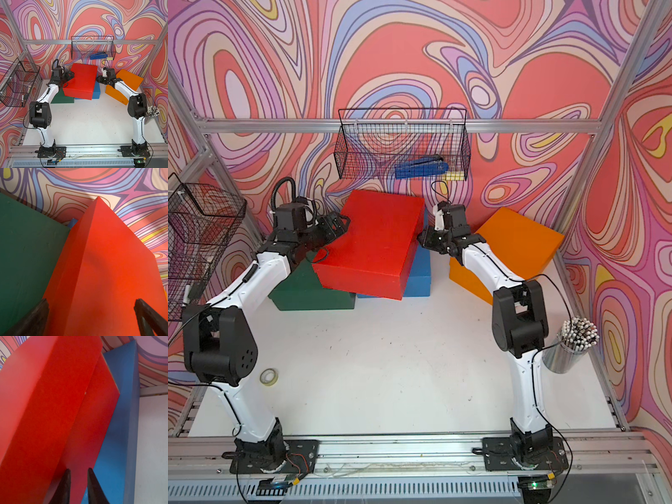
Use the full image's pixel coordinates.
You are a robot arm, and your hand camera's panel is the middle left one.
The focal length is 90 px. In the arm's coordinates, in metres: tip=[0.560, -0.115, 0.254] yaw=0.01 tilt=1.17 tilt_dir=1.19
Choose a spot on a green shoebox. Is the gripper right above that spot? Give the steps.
Green shoebox: pixel (7, 248)
Spot straight below the gripper: (85, 304)
Gap right in the picture ≈ -0.089 m
Gap up in the picture ≈ 0.083 m
Picture right, in the arm's axes = (cos(yaw), sin(yaw)) = (cos(0.01), sin(0.01)) = (1.000, 0.010)
Picture up, in the arm's axes = (-sin(yaw), cos(yaw)) = (-0.010, 1.000)
Move = gap right * picture right + gap up * picture up = -0.089 * (1.000, 0.010) + 0.083 * (-0.010, 1.000) = (-0.090, 0.082) m
New position = tip + move = (0.560, -0.115) + (-0.090, 0.082) = (0.470, -0.033) m
Length of the move = sqrt((-0.090)^2 + 0.082^2) = 0.122 m
Lined up (within 0.02 m)? 0.122 >= 0.02, so no
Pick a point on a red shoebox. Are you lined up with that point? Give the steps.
Red shoebox: pixel (101, 262)
Spot straight below the gripper: (85, 304)
Gap right in the picture ≈ 0.026 m
Gap up in the picture ≈ 0.052 m
Picture right, in the arm's axes = (cos(yaw), sin(yaw)) = (cos(0.01), sin(0.01)) = (1.000, 0.010)
Picture up, in the arm's axes = (-sin(yaw), cos(yaw)) = (-0.010, 1.000)
Move = gap right * picture right + gap up * picture up = 0.026 * (1.000, 0.010) + 0.052 * (-0.010, 1.000) = (0.025, 0.052) m
New position = tip + move = (0.560, -0.115) + (0.025, 0.052) = (0.585, -0.063) m
Length of the move = sqrt(0.025^2 + 0.052^2) = 0.058 m
Lined up (within 0.02 m)? 0.058 >= 0.02, so no
